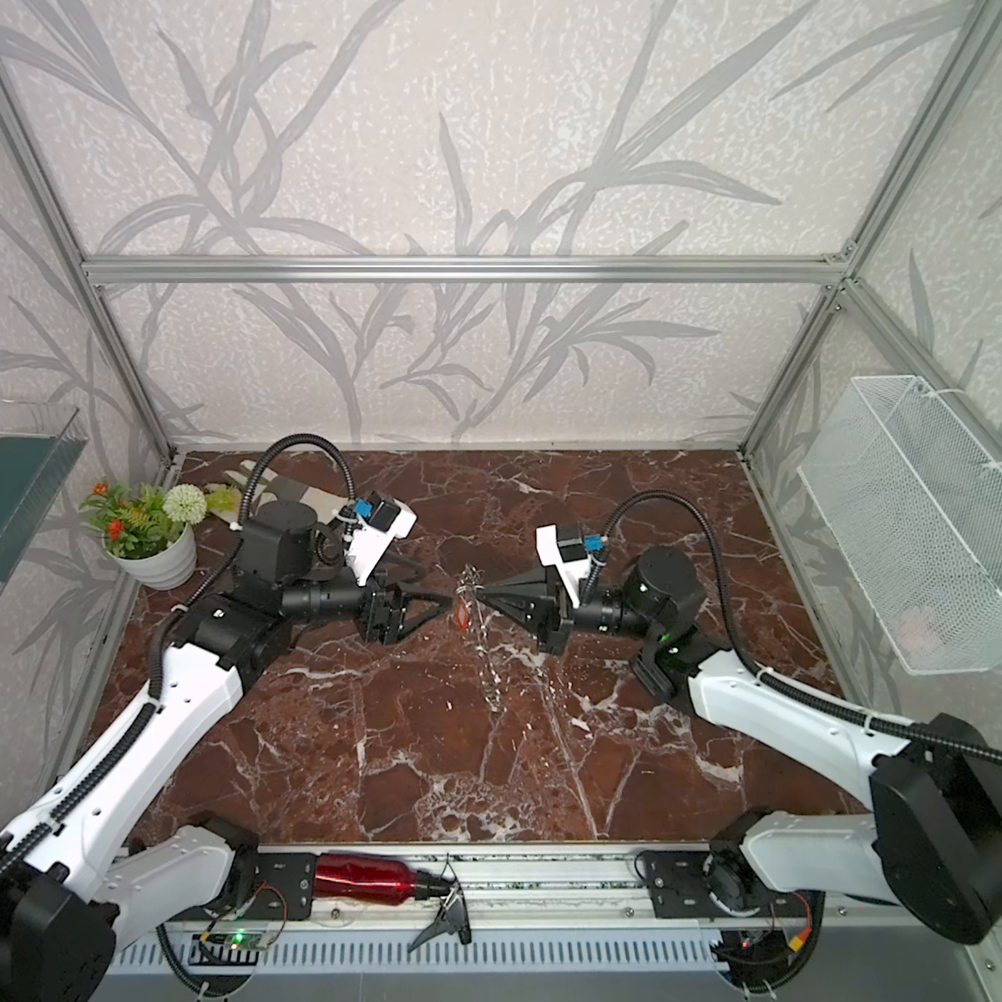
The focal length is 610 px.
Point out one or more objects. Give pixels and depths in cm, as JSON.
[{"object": "white ribbed plant pot", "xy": [166, 569], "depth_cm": 97.4}, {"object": "artificial green plant with flowers", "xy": [139, 520], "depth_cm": 88.4}]
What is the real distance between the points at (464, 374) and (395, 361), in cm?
13.2
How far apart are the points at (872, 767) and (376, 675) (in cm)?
64.1
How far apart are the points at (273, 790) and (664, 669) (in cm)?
54.0
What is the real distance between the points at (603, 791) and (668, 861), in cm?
10.7
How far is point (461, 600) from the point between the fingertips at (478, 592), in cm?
2.2
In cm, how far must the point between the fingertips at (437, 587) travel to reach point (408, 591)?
8.3
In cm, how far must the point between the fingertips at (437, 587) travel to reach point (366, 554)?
11.1
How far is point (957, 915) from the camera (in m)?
0.419
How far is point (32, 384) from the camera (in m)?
0.884
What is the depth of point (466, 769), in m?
0.846
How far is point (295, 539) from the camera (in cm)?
57.4
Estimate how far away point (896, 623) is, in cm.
76.4
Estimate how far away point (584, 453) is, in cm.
124.5
